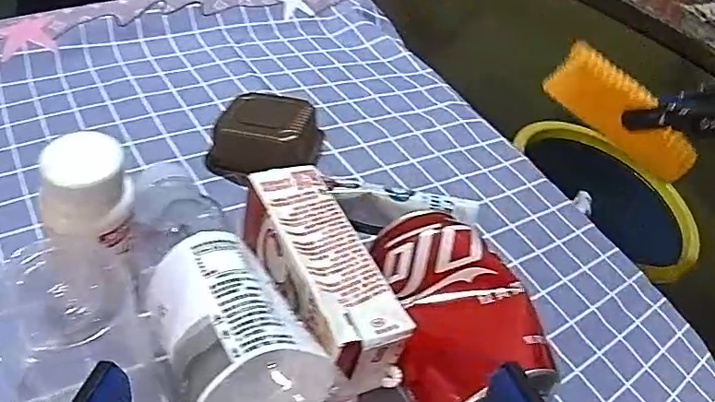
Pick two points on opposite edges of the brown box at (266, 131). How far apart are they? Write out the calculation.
Physical span ≈ 7.0 cm
Edge pixels: (212, 145), (317, 120)
Apparent span = √((317 - 212)² + (145 - 120)²) = 108 px
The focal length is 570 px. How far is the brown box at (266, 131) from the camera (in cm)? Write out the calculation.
Depth = focal length × physical span / apparent span = 570 × 7.0 / 108 = 36.9 cm
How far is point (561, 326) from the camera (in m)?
0.32
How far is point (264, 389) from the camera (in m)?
0.19
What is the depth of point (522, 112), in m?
0.86
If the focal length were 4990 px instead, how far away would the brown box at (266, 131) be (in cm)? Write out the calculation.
Depth = focal length × physical span / apparent span = 4990 × 7.0 / 108 = 323.4 cm
